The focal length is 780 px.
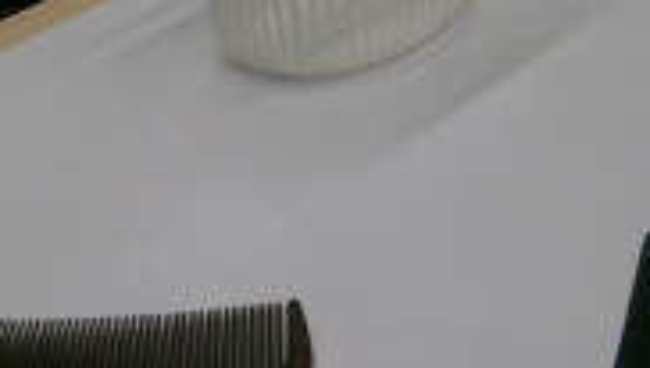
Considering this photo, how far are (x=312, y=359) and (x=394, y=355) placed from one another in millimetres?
23

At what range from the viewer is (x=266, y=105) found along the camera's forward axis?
1.109 ft

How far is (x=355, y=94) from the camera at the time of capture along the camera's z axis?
0.337 metres

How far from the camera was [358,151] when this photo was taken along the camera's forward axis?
30.3 centimetres

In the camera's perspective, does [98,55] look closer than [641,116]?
No

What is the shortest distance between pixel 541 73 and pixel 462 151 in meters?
0.063

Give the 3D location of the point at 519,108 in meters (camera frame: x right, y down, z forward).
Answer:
(0.071, -0.027, 0.316)

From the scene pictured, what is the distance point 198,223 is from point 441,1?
15.8cm

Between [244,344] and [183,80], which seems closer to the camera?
[244,344]

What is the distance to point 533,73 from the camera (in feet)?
1.105

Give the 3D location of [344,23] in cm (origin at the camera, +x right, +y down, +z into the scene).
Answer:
(0.6, -6.6, 33.5)

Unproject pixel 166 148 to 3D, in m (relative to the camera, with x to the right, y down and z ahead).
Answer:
(-0.066, -0.015, 0.318)

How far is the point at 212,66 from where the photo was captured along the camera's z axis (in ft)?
1.224

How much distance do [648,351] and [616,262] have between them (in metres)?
0.159

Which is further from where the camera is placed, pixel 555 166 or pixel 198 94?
pixel 198 94

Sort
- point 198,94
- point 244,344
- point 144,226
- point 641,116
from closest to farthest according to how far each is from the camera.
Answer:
point 244,344 → point 144,226 → point 641,116 → point 198,94

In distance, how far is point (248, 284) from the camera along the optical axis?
24.7 centimetres

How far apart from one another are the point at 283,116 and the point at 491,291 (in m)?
0.128

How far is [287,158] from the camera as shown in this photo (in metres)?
0.303

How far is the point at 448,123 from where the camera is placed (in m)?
0.312

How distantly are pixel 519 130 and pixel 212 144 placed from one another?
0.116 metres

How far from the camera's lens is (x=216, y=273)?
252 mm

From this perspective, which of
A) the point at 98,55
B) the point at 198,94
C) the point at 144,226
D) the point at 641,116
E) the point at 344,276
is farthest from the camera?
the point at 98,55
